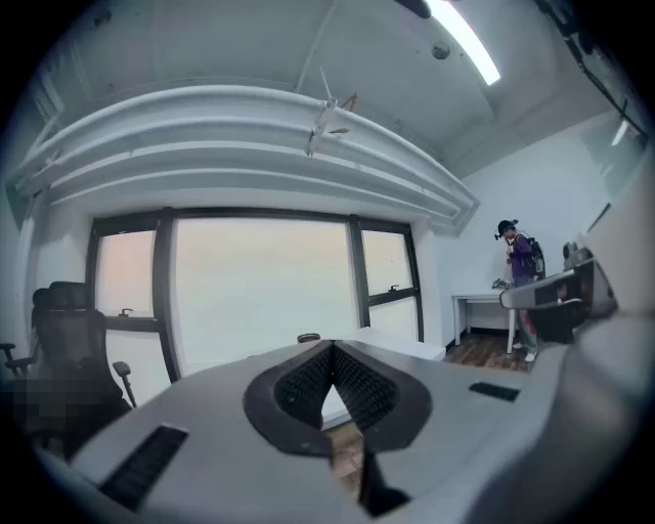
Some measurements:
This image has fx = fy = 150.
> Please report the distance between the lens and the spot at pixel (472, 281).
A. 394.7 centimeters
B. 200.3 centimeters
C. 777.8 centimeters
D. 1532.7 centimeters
B
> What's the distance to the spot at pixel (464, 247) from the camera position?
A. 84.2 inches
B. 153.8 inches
A
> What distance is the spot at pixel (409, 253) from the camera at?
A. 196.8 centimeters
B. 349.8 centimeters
A
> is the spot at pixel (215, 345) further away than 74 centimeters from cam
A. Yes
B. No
A
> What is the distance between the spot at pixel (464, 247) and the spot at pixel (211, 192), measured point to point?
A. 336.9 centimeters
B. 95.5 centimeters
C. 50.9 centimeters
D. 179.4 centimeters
A
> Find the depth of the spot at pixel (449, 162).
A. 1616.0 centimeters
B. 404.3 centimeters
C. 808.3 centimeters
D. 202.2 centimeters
D
